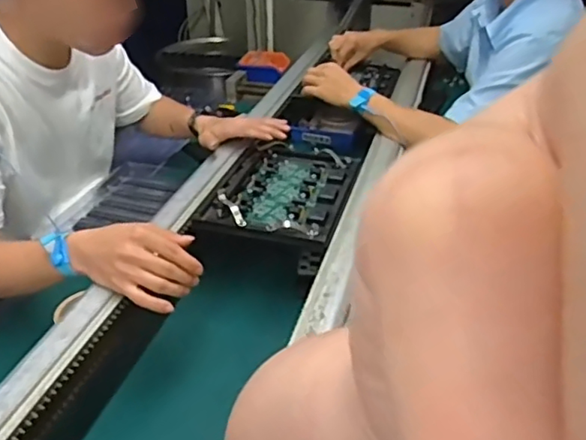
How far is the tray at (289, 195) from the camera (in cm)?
86.9
